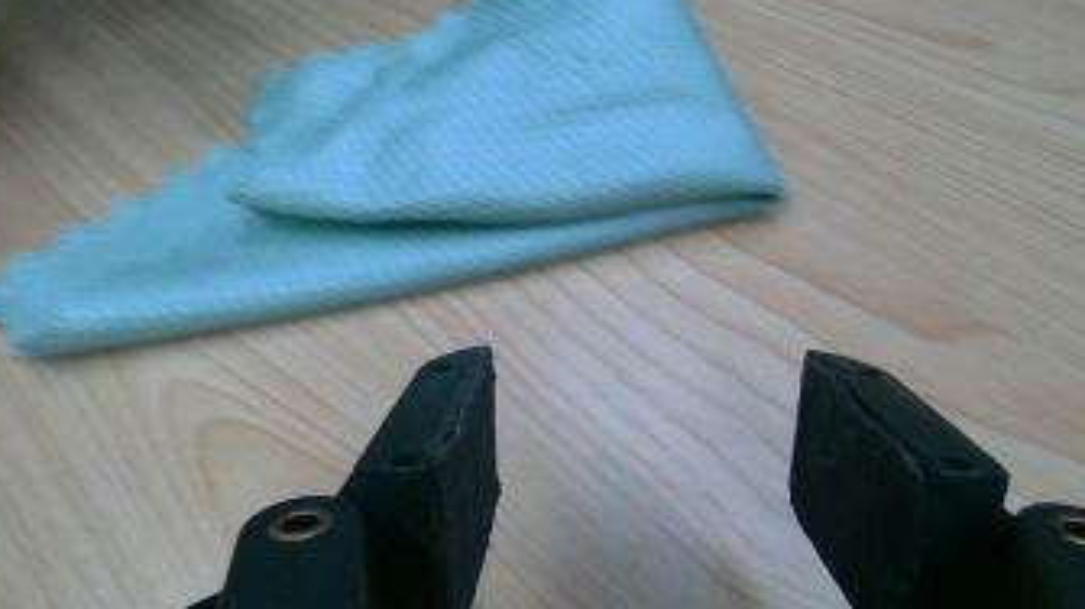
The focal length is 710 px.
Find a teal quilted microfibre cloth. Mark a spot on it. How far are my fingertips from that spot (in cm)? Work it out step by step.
Where the fingertips would meet: at (644, 423), depth: about 11.2 cm
Teal quilted microfibre cloth: at (526, 140), depth: about 16.5 cm
Forward = object depth - fingertip depth = 16.5 - 11.2 = 5.3 cm
Right of the fingertips: about -2.3 cm
Down from the fingertips: about -6.3 cm
Straight-line distance = sqrt(forward^2 + right^2 + down^2) = sqrt(5.3^2 + (-2.3)^2 + (-6.3)^2) = 8.5 cm
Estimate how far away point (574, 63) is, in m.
0.179
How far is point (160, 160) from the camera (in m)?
0.190
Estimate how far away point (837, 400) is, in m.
0.088
